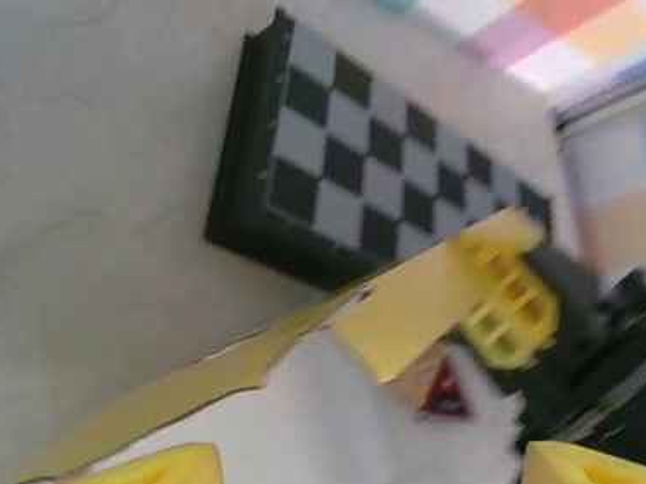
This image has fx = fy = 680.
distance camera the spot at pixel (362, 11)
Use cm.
63.3cm
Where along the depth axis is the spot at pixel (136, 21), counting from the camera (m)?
0.457m
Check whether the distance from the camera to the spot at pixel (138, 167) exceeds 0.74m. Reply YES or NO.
NO
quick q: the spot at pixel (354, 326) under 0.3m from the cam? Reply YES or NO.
YES
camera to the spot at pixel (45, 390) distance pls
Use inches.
13.9in
